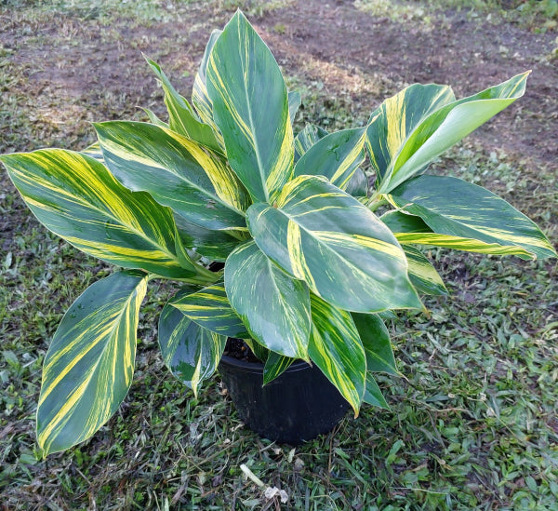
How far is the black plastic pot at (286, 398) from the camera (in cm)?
99.8
